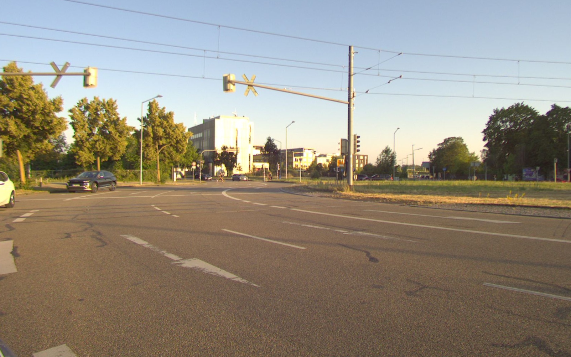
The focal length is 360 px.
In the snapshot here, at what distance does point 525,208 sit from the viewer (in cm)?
1279

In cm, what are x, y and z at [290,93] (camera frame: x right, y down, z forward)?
(28, -472, 2002)

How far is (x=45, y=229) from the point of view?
8853mm

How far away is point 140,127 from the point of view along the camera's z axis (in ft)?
149

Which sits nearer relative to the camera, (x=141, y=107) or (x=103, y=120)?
(x=103, y=120)

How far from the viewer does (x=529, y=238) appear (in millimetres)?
7672

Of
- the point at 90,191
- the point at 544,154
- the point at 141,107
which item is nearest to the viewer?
the point at 90,191

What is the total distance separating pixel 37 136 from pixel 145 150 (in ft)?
60.0

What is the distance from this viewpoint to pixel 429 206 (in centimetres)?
1402

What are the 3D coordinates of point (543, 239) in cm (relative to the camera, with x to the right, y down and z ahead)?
(529, 122, 750)

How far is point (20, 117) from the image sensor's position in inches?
1049

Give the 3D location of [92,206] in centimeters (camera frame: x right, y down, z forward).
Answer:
(-841, 120, 1527)

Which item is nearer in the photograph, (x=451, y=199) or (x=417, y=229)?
(x=417, y=229)

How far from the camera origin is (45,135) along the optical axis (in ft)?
89.6

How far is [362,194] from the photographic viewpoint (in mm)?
20784

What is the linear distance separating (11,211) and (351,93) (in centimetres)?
1774

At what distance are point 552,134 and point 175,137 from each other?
71775mm

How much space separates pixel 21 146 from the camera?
85.3ft

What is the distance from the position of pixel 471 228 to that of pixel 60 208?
15.1 m

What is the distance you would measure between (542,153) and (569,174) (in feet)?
37.0

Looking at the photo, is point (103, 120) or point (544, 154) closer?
point (103, 120)

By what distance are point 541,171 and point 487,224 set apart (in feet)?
265

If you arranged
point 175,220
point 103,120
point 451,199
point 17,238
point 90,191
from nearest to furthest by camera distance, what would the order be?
point 17,238 → point 175,220 → point 451,199 → point 90,191 → point 103,120
